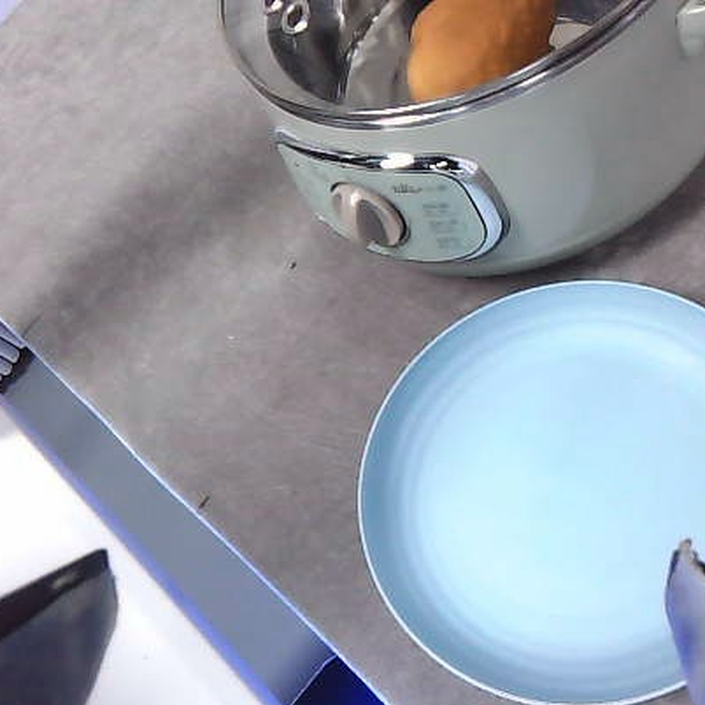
For the fingers to line up with the steamer at column 521, row 158, the hand should shift 6 cm to the right.
To center on the plate at column 583, row 491, the arm must translate right.
To face the steamer at column 521, row 158 head-on, the arm should shift in its camera frame up.
The depth of the plate at column 583, row 491 is 37 cm.
